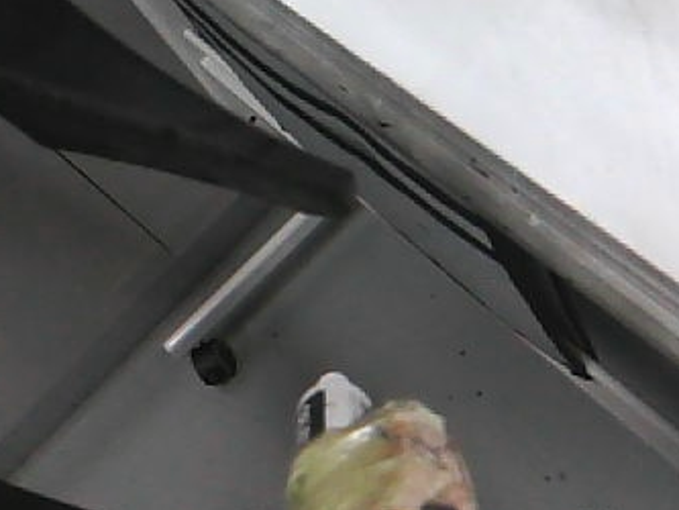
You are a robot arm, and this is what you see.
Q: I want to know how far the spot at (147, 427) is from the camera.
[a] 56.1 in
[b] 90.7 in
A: a
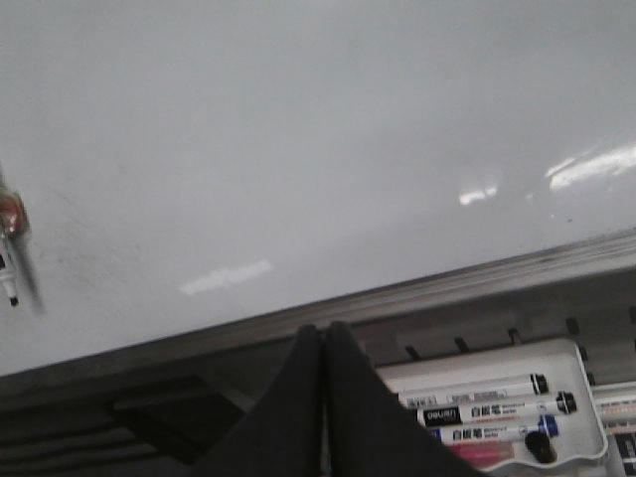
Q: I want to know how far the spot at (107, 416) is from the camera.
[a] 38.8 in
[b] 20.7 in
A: b
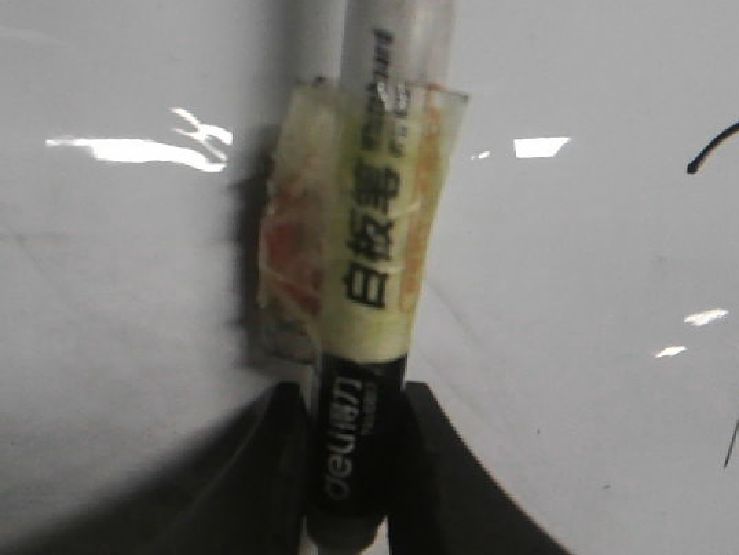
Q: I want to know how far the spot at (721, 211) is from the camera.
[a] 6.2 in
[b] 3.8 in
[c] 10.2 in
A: a
